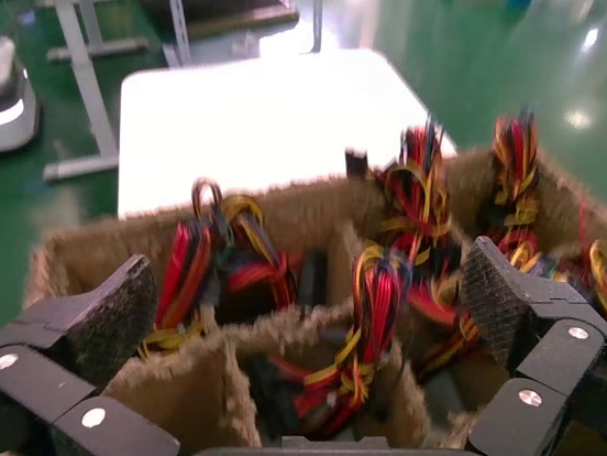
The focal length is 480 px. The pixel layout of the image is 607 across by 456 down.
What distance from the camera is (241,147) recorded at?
87.9 cm

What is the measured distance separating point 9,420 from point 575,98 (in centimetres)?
251.4

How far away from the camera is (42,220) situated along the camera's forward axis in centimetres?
165.4

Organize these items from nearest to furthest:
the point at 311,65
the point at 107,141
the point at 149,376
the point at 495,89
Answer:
the point at 149,376 < the point at 311,65 < the point at 107,141 < the point at 495,89

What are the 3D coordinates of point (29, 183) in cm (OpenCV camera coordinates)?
(-107.2, -17.4, 179.9)

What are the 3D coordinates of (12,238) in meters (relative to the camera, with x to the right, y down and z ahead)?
(-1.013, 0.036, 1.604)

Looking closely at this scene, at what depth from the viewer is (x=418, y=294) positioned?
329 mm

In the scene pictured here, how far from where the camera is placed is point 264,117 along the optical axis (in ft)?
3.107

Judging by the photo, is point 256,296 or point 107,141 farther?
point 107,141

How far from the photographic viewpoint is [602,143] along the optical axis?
76.78 inches

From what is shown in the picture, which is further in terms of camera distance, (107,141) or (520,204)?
(107,141)

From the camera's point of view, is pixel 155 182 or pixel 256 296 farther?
pixel 155 182

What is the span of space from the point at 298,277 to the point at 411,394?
138 mm

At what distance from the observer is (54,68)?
2438mm

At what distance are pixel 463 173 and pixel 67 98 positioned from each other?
7.508 ft

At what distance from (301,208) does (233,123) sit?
613 millimetres

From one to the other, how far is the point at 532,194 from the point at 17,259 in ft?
5.309

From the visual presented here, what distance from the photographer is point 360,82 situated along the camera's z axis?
1.026 metres

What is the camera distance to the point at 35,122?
6.366ft

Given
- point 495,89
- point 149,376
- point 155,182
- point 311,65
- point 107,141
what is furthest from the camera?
point 495,89

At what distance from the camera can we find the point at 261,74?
3.490 ft

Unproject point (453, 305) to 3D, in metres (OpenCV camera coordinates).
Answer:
(0.102, 0.053, 0.334)

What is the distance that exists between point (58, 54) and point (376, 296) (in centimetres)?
284.3
